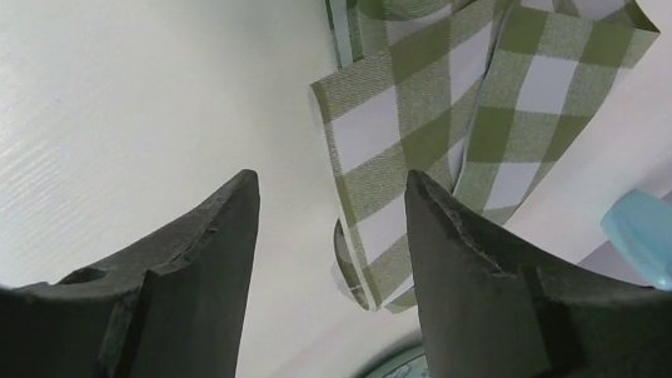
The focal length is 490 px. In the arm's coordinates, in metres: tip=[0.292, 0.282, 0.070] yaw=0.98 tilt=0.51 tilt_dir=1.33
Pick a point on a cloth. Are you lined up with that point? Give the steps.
Cloth: pixel (487, 20)
Spot straight below the gripper: (324, 167)
Offset right in the image ≈ 0.073 m
Offset up in the image ≈ 0.025 m
Image right, in the arm's axes = (cos(yaw), sin(yaw)) = (cos(0.98), sin(0.98)) = (0.557, 0.830)
Image up, in the arm's axes = (-sin(yaw), cos(yaw)) = (-0.830, 0.557)
Move = offset right · image right + offset up · image up = 0.073 · (0.557, 0.830) + 0.025 · (-0.830, 0.557) = (0.020, 0.075) m
Goal = tip + move = (0.292, 0.282) + (0.020, 0.075) = (0.312, 0.357) m
Length of the move = √(0.020² + 0.075²) = 0.078 m
Lined up (within 0.02 m)? 0.078 ≥ 0.02, so no
